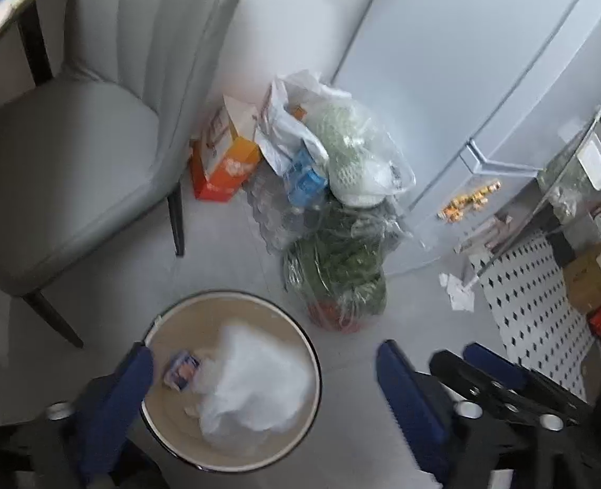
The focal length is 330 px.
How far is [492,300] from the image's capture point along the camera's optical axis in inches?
49.88

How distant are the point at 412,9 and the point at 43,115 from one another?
2.741 feet

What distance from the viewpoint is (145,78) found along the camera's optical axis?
51.1 centimetres

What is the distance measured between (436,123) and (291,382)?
2.000 ft

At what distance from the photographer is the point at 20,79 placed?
0.52m

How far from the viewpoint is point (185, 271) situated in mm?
854

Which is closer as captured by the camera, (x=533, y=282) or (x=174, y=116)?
(x=174, y=116)

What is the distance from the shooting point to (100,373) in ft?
2.08

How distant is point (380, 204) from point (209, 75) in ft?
1.64

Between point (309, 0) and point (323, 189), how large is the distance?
520 mm

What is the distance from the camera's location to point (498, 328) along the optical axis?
1.21 metres

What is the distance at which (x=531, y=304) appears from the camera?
1.39 m

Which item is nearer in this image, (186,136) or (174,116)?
(174,116)

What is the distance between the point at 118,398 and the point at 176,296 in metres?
0.79

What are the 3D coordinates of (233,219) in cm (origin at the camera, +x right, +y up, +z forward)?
(-20.8, 8.1, 100.3)

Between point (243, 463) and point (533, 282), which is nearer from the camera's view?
point (243, 463)

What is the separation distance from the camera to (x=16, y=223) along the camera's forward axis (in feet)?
1.09

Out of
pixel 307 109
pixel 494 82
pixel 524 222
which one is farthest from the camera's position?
pixel 524 222

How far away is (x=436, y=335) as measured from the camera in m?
1.07

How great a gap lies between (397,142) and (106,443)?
0.83m

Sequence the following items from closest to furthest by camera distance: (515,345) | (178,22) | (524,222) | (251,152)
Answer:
(178,22) → (251,152) → (524,222) → (515,345)

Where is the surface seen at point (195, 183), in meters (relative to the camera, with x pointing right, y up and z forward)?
(-0.326, 0.194, 0.974)

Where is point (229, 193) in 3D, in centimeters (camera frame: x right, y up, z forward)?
(-21.9, 15.8, 98.1)
